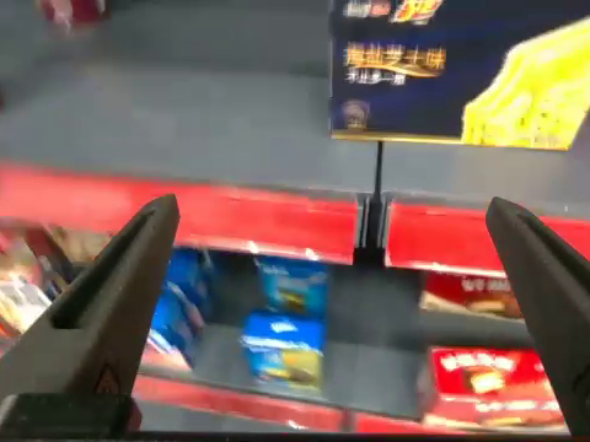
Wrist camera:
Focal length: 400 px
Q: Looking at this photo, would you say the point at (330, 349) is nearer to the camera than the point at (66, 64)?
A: No
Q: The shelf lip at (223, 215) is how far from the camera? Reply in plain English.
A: The camera is separated from the shelf lip at (223, 215) by 10.2 in.
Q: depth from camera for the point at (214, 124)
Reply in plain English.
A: In this image, the depth of the point at (214, 124) is roughly 11.9 in.
